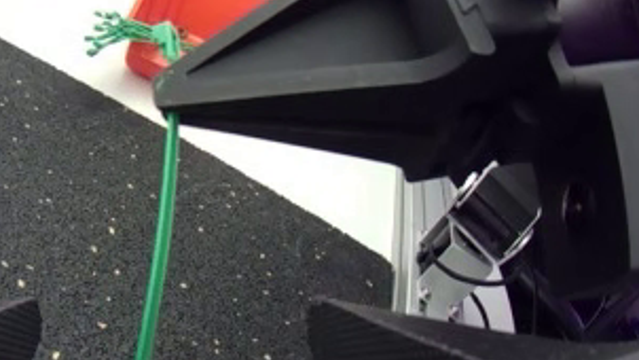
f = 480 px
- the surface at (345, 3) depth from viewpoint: 0.123 meters
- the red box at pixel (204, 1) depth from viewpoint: 0.672 meters
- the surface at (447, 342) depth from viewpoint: 0.071 meters
